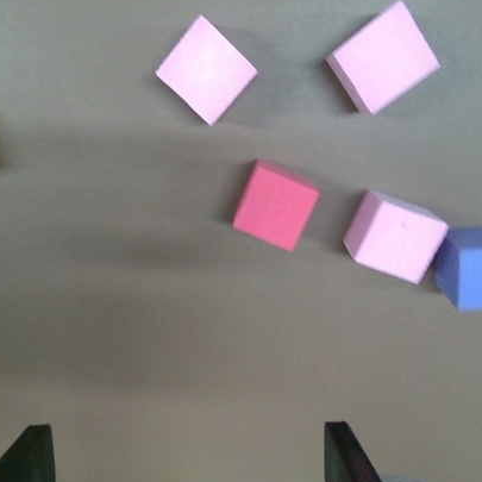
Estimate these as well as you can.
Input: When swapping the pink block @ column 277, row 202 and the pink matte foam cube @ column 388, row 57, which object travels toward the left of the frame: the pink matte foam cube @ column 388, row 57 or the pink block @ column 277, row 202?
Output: The pink matte foam cube
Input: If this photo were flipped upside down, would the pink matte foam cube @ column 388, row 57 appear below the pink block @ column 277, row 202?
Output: Yes
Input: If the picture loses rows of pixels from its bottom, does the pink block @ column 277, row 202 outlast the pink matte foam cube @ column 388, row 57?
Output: No
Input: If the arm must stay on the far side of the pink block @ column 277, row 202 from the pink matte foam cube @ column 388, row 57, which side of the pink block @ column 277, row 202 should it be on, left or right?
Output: Left
